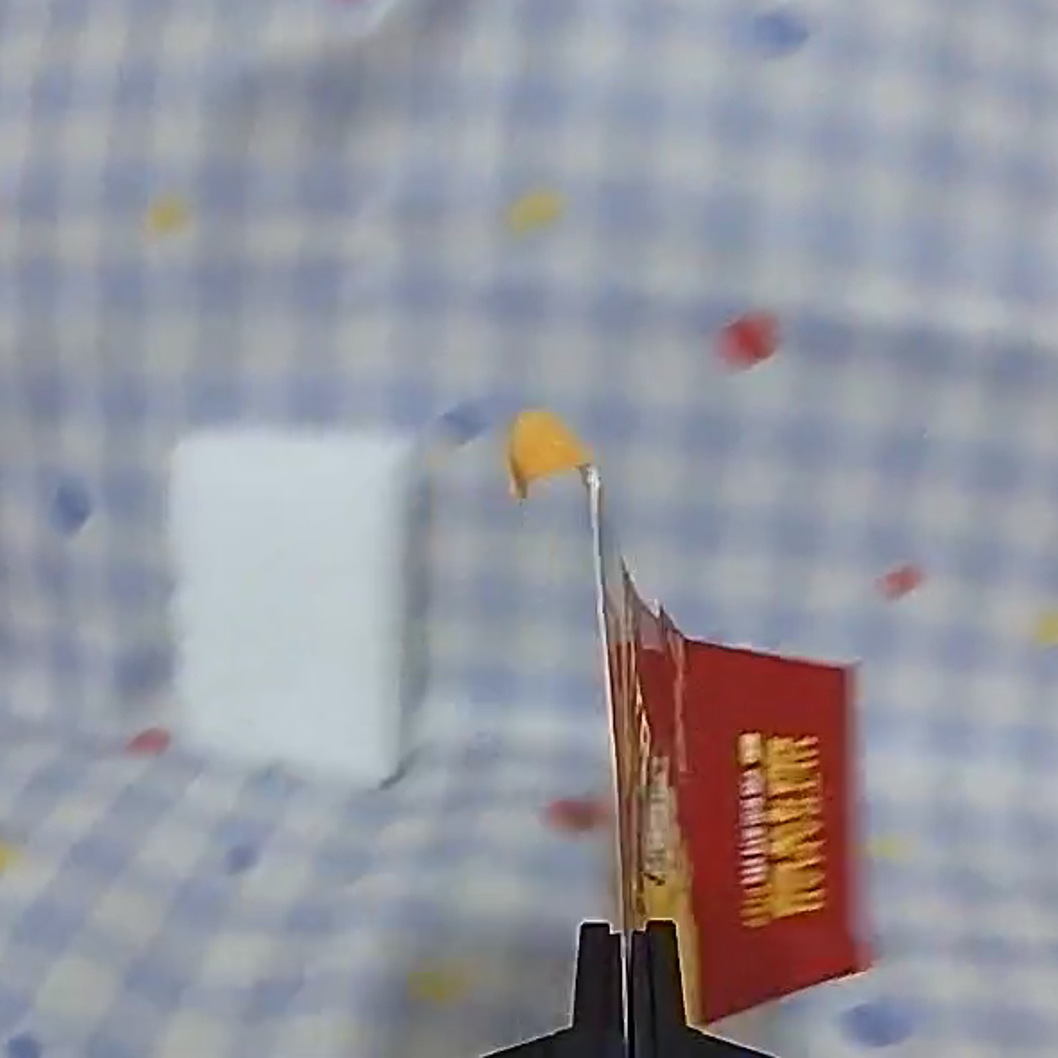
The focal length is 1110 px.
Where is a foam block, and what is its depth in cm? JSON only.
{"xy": [294, 529], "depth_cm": 29.6}
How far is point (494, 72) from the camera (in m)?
0.28
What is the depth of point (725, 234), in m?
0.30
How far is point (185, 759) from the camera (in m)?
0.32
